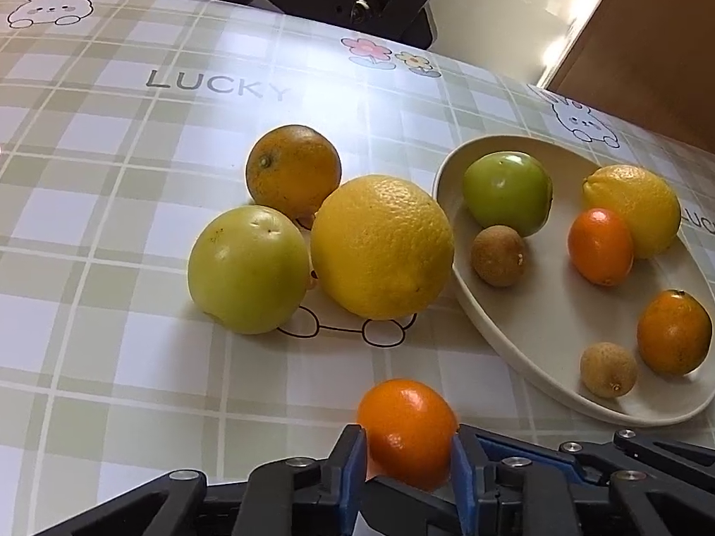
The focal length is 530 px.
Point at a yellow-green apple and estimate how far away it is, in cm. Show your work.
Position in the image: (249, 269)
Edges: (216, 320), (285, 215)
Apparent span = √((285 - 216)² + (320 - 215)²) = 126 px
Actual span ≈ 4.3 cm
Distance = focal length × actual span / apparent span = 530 × 4.3 / 126 = 18.1 cm
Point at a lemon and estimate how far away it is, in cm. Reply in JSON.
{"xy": [632, 210], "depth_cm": 27.5}
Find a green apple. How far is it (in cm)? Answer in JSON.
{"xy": [506, 192], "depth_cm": 24.5}
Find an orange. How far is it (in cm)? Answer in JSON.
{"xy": [293, 170], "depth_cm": 20.4}
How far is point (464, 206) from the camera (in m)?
0.264
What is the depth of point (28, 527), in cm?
11.9
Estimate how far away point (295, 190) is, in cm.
20.8
